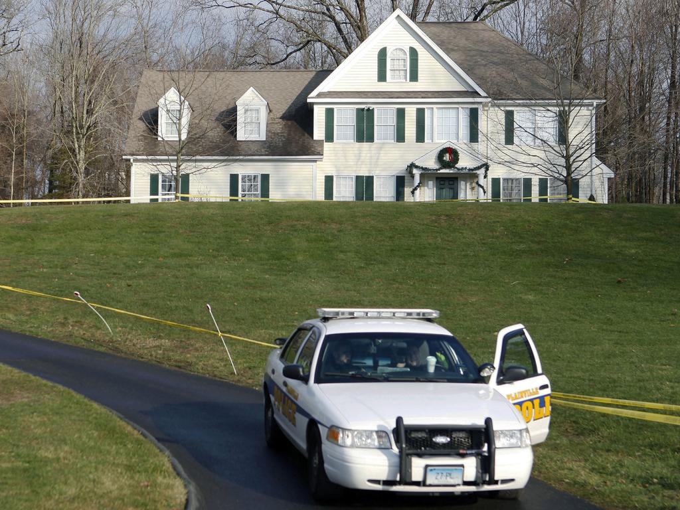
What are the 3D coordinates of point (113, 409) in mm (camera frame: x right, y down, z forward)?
(-3044, 2078, 11062)

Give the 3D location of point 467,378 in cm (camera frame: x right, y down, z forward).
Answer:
(123, 119, 793)

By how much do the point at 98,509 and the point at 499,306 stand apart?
15.4 meters

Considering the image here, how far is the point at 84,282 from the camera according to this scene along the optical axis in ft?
74.3

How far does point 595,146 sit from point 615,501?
114ft

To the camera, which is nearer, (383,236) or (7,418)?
(7,418)

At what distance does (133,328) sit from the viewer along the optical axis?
1811 cm

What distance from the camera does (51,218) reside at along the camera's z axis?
103ft

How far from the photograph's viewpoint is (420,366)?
805 centimetres

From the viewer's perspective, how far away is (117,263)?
2528 centimetres

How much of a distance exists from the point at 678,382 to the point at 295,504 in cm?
821

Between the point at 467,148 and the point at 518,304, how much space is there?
20328 mm

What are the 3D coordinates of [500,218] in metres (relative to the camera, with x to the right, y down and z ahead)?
(5.95, -1.34, 30.52)

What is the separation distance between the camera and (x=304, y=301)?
20.9 metres

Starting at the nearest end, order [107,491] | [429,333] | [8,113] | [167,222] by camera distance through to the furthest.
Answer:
[107,491] < [429,333] < [167,222] < [8,113]

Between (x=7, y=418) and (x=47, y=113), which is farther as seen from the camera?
(x=47, y=113)

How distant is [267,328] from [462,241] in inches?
451

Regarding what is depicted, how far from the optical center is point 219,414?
1114 cm

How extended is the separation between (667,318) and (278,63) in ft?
142

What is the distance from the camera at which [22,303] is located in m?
20.2

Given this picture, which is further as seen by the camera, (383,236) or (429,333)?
(383,236)

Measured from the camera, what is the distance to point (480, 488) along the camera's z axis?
6.57 metres

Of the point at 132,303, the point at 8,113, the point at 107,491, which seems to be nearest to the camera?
the point at 107,491
